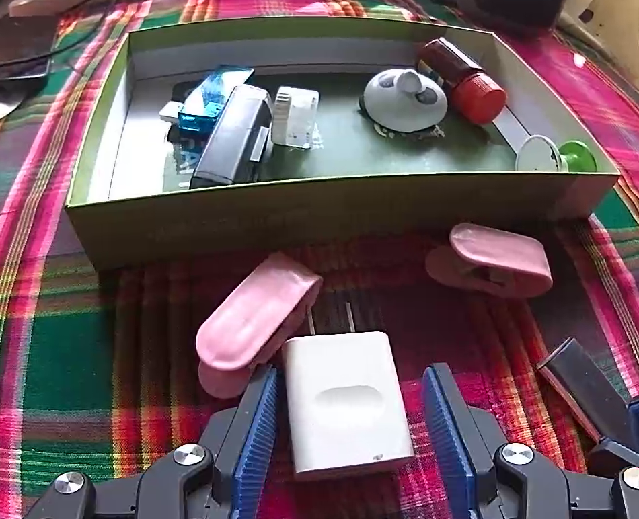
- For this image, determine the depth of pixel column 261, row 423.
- 9.4 centimeters.
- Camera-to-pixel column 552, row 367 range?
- 12.8 centimeters.
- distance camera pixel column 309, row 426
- 10.2 centimeters.
